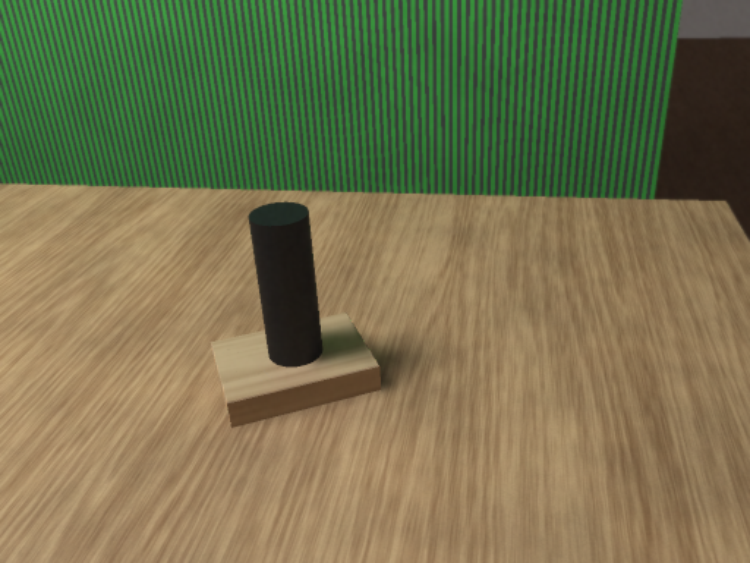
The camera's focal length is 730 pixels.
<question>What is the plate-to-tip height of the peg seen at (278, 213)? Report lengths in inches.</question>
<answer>2.5</answer>
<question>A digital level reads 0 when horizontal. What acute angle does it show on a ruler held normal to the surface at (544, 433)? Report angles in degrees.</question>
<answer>90</answer>
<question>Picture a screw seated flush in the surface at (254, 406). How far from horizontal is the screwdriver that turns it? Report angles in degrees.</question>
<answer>0</answer>
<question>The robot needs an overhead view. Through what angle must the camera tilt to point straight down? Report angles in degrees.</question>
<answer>61</answer>
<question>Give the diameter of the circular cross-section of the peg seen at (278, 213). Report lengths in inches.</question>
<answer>0.9</answer>
